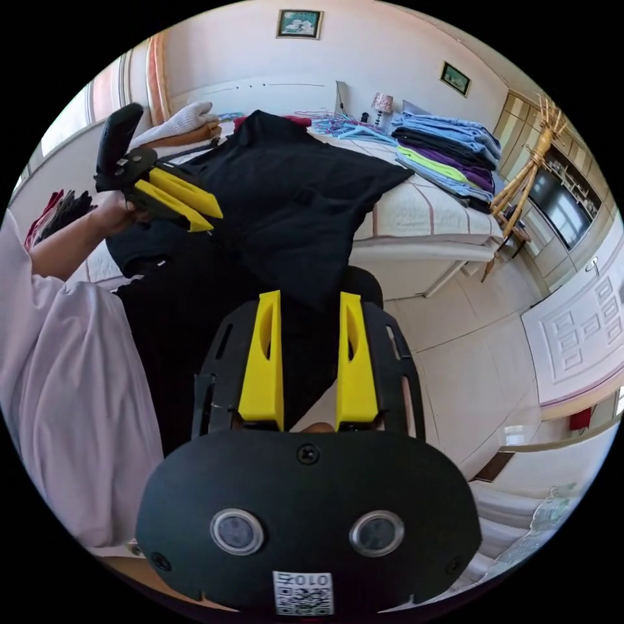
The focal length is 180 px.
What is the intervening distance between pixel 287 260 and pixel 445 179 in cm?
67.2

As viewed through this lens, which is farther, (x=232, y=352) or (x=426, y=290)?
(x=426, y=290)

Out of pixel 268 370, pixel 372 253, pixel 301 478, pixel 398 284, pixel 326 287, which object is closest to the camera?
pixel 301 478

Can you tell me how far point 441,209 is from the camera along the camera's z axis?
39.5cm

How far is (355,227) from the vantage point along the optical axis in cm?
31.4

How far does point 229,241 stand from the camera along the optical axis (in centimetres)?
26.5

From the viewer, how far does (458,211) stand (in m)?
0.407

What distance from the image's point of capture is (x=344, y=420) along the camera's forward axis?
6.0 centimetres

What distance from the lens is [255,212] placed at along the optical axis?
298mm

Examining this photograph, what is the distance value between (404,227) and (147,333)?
57.2cm

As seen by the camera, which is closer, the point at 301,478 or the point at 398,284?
the point at 301,478

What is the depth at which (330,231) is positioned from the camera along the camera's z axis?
0.964 feet

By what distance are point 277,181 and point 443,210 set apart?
467mm

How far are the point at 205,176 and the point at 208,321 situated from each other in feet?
1.306

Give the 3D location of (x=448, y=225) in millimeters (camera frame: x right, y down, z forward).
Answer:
(410, -275, 415)

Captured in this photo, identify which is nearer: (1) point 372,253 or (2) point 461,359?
(1) point 372,253

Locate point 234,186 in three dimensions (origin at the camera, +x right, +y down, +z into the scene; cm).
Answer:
(-16.5, -28.1, 31.3)

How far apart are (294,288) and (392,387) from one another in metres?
0.201

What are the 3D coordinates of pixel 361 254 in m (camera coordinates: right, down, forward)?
(0.125, -0.159, 0.434)

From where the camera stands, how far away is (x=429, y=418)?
2.328 feet

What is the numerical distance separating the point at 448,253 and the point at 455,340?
67.8 cm

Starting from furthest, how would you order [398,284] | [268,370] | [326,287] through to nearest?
[398,284] > [326,287] > [268,370]

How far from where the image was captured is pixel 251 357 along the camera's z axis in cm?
7.7
